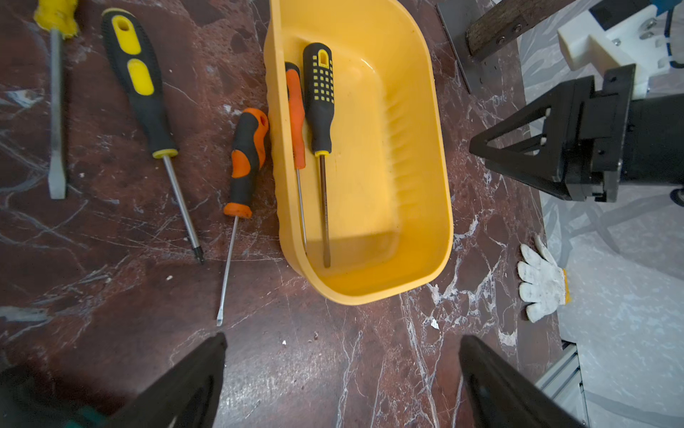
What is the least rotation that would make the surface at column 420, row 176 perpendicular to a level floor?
5°.
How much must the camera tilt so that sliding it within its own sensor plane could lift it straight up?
57°.
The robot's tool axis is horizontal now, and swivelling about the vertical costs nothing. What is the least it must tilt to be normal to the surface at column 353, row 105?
89°.
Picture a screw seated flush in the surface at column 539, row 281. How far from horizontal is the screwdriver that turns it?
87°.
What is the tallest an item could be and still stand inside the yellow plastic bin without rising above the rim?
0.063 metres.
